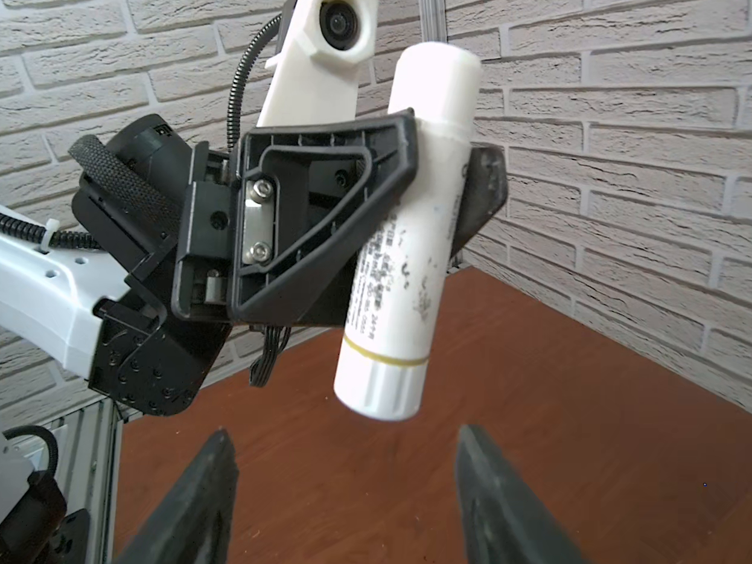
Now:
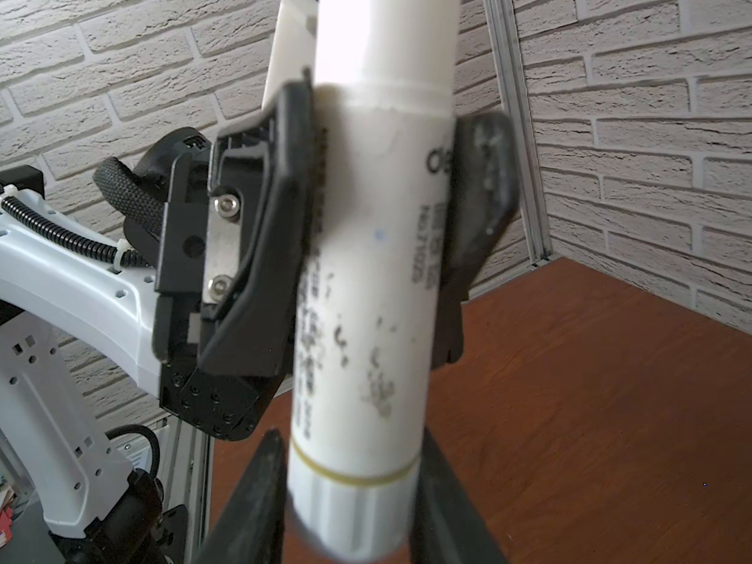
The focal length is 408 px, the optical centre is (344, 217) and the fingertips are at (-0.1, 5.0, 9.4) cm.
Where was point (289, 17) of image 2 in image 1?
[297, 45]
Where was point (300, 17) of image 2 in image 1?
[310, 49]
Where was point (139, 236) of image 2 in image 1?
[94, 214]
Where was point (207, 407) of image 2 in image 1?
[147, 382]
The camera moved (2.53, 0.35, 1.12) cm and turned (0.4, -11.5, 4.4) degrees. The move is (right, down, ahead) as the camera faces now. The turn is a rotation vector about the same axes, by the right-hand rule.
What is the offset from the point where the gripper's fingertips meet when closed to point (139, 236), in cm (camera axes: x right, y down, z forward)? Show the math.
Match in image 1: (94, 214)
Lens distortion: small
Corrected for the turn = (94, 214) rotated by (-0.4, 11.5, -4.4) degrees = (196, 231)
Parallax in x = 196 - 139 = 57 px
Pixels from centre = 196 - 344 = -148 px
Depth = (focal length * move right - pixels from centre * move ahead) / parallax = (408 * 2.53 - (-148) * 1.12) / 57 = (1032.24 - (-165.76)) / 57 = 1198 / 57 = 21.0 cm
Right of the camera = (x - centre x) * depth / focal length = (139 - 344) * 21.0 / 408 = -10.6 cm
Down from the camera = (y - centre y) * depth / focal length = (236 - 217) * 21.0 / 408 = 1.0 cm
Offset = (right, down, depth) - fingertips = (-10.6, 1.0, 21.0) - (-0.1, 5.0, 9.4) = (-10.5, -4.0, 11.6) cm
Would closing now pinch that exact spot? no
